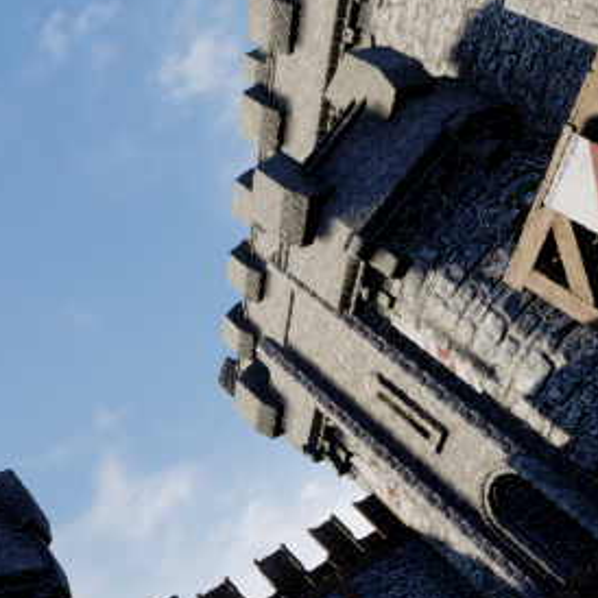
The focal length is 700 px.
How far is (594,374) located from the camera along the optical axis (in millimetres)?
13697

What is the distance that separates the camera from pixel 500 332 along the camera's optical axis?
49.1 ft

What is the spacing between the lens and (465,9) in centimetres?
1850

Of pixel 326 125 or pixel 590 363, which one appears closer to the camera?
pixel 590 363

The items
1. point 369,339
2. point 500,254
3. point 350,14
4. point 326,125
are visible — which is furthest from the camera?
point 326,125

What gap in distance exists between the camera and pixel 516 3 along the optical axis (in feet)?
33.3

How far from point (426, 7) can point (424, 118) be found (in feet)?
12.3

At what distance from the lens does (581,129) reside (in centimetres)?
1093

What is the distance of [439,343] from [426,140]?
457 cm

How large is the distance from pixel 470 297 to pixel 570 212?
4.54m

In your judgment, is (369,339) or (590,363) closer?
(590,363)

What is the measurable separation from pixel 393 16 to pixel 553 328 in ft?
33.0

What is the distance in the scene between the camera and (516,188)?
1607 centimetres

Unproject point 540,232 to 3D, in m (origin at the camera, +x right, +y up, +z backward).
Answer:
(3.84, 0.94, -11.82)

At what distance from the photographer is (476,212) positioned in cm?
1620

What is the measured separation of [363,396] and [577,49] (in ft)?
30.0

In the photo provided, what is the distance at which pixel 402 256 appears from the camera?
16478mm

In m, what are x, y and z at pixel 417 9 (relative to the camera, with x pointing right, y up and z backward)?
(2.93, 6.98, -19.55)

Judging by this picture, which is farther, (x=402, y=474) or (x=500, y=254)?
(x=402, y=474)

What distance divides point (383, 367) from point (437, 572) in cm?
630

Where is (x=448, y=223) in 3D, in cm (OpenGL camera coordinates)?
(330, 151, -1641)

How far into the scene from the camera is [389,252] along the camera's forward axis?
16.4m

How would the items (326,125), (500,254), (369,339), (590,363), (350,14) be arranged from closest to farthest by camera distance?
(590,363), (500,254), (369,339), (350,14), (326,125)
